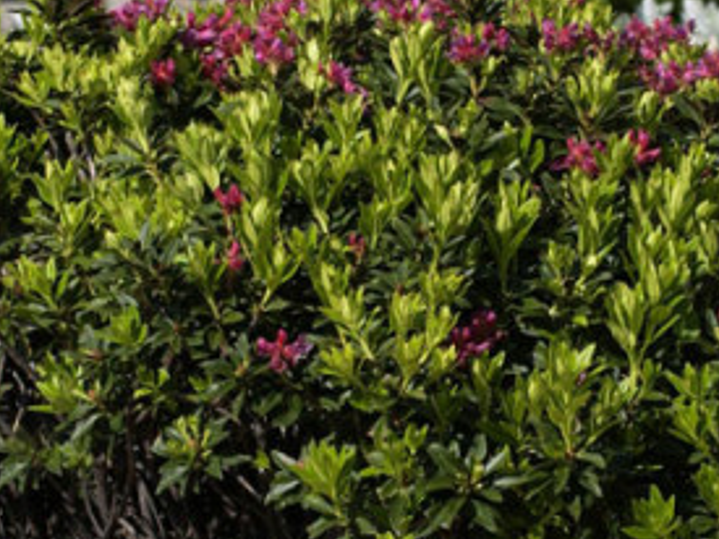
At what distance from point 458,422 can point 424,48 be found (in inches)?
32.5

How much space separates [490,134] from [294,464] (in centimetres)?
81

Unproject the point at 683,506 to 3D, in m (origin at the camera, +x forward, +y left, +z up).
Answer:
(2.80, -0.54, -0.39)

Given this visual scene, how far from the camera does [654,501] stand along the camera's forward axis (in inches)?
106

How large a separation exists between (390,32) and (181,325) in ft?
3.13

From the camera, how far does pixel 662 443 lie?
2.81 m

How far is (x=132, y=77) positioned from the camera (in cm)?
340

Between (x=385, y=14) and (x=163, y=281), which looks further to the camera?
(x=385, y=14)

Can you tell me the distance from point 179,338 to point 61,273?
0.36m

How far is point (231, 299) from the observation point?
9.52 ft

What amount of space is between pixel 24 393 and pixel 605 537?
123 cm

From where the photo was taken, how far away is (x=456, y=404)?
9.11 feet

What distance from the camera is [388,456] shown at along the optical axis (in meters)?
2.73

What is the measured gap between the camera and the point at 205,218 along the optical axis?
3002 millimetres

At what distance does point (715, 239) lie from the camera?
293cm

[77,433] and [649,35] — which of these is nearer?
[77,433]

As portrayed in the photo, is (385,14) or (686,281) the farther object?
(385,14)

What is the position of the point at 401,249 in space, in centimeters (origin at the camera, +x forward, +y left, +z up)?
(295, -7, 3)

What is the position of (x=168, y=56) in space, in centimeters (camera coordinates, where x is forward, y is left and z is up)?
(359, 40, 44)

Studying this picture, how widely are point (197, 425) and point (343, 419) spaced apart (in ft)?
0.82

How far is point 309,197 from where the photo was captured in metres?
3.01
